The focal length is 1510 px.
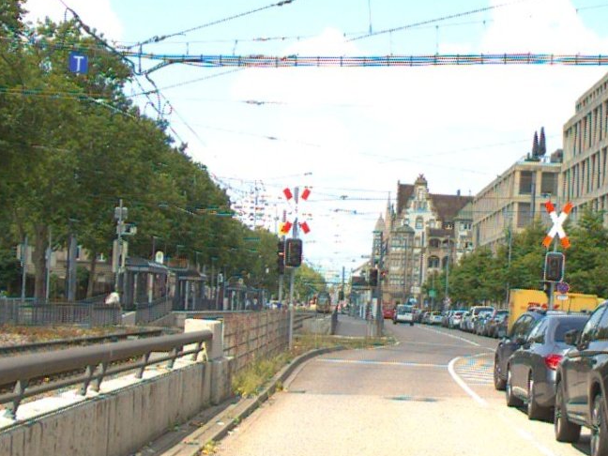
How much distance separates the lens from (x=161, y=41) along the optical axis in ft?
98.7

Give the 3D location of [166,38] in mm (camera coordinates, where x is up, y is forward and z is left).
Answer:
(3523, 29976, 2668)

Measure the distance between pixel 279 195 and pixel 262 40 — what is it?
10.7 m

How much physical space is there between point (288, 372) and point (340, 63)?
663 cm

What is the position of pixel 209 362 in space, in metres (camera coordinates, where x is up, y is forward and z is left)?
(-1.68, 19.83, 1.23)

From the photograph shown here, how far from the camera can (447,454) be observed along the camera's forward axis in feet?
49.9

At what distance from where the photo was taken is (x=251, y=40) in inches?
1304

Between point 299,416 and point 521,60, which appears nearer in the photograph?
point 299,416

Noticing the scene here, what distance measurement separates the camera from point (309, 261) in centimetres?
4385

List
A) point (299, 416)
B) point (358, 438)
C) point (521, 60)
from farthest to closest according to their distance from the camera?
point (521, 60) → point (299, 416) → point (358, 438)

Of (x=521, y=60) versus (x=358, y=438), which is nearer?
(x=358, y=438)

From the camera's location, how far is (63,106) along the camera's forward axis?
6621 cm

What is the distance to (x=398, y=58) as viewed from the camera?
3292cm

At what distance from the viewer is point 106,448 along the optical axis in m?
12.0

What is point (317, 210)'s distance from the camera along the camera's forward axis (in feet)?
142

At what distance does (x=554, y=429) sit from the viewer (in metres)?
19.0

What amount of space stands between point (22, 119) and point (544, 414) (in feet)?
158

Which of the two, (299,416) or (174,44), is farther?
(174,44)

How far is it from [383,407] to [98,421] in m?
11.4

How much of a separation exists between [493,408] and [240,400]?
4011mm

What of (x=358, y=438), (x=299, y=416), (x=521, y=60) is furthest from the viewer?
(x=521, y=60)

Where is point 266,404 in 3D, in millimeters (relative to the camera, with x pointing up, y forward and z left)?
(-2506, 22515, 560)

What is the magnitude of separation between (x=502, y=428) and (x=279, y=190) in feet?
81.8
